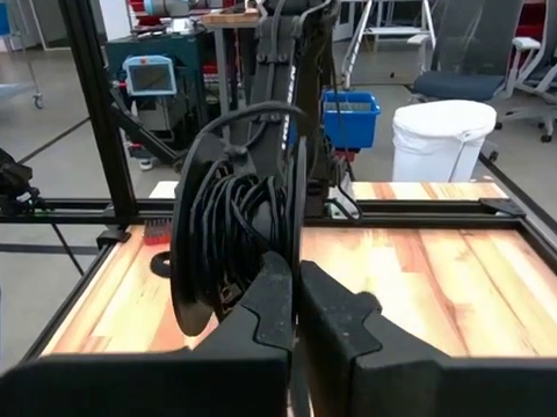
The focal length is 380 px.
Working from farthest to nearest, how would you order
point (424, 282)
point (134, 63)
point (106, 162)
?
point (134, 63) > point (106, 162) > point (424, 282)

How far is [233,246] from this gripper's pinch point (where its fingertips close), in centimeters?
2.4

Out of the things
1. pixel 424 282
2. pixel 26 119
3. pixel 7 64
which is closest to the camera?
pixel 424 282

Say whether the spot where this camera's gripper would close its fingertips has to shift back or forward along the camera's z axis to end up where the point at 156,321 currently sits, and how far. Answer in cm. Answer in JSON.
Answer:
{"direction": "forward", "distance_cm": 40.3}

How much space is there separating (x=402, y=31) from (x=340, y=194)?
4.57 meters

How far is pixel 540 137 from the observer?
312.3cm

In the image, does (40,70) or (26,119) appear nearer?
(26,119)

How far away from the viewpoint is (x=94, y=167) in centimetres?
271.6

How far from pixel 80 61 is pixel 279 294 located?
0.62 meters

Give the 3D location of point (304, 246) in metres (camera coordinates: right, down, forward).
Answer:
(0.044, 0.066, 0.660)

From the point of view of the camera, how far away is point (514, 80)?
8.673ft

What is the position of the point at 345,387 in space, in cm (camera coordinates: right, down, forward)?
(1.1, 3.0, 6.3)

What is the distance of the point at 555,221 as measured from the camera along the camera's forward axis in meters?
2.08

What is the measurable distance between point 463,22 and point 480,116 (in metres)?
1.39

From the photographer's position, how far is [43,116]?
12.275 ft

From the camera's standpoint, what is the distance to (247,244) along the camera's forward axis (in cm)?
12.3

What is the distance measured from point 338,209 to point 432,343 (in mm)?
296

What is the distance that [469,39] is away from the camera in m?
2.66

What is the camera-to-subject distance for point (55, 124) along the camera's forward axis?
3525 millimetres

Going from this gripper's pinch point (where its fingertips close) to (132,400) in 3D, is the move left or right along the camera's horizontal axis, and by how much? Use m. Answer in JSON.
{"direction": "left", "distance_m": 0.018}

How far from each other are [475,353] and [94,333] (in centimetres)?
49.1

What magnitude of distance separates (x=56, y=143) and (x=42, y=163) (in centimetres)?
43.7

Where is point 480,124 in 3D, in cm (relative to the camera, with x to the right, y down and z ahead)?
(86.7, -36.1, 165.2)

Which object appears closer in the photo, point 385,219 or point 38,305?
point 385,219

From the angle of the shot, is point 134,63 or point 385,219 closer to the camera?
point 385,219

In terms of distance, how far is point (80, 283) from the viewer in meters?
0.58

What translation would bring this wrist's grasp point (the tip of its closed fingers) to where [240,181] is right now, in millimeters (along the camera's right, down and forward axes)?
(-18, -28, 20)
